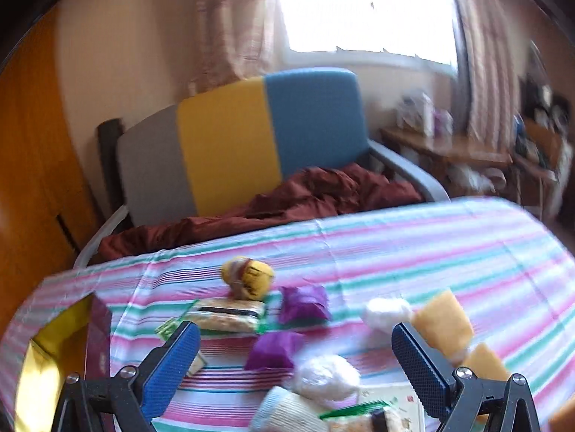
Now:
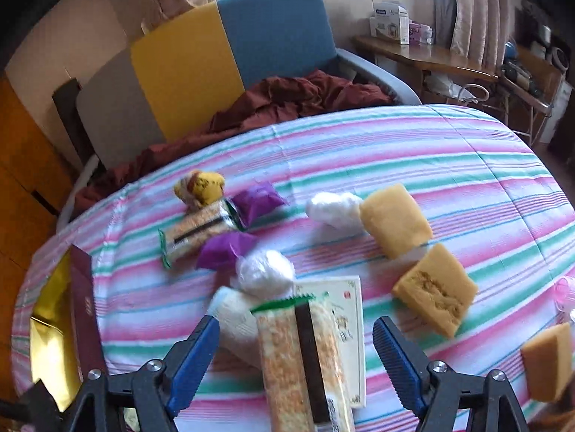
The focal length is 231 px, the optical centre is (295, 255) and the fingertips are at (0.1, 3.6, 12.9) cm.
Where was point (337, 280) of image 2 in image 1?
[402, 386]
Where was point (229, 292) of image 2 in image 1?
[284, 393]
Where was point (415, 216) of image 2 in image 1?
[462, 320]
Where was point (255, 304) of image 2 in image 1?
[315, 407]
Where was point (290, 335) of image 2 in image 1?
out of view
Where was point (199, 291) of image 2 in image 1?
[240, 383]
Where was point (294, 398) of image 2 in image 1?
out of view
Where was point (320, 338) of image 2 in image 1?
out of view
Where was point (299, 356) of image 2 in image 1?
out of view
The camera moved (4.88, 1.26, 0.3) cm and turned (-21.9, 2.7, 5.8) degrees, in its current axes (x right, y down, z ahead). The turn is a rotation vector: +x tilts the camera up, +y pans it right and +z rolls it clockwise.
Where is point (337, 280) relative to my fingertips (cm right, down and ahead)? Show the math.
Match in image 1: (402, 386)
Lens distortion: too large to triangulate
Depth by eye ≈ 16.8 cm
Right of the camera = (x - centre x) × depth / focal length = (337 - 295) × 16.8 / 231 = 3.1 cm
Down from the camera = (y - centre y) × depth / focal length = (280 - 255) × 16.8 / 231 = 1.8 cm
Offset = (right, down, depth) - fingertips = (3.1, 1.8, 16.8) - (0.1, 3.6, 12.9) = (3.0, -1.8, 3.9) cm
Between the fingers? no
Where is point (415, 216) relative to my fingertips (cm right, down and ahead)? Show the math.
Match in image 1: (462, 320)
Lens distortion: too large to triangulate
Depth by eye ≈ 19.7 cm
Right of the camera ≈ 11.5 cm
Down from the camera ≈ -3.7 cm
Offset = (right, down, depth) - fingertips = (11.5, -3.7, 19.7) - (0.1, 3.6, 12.9) = (11.4, -7.3, 6.8) cm
Between the fingers? no
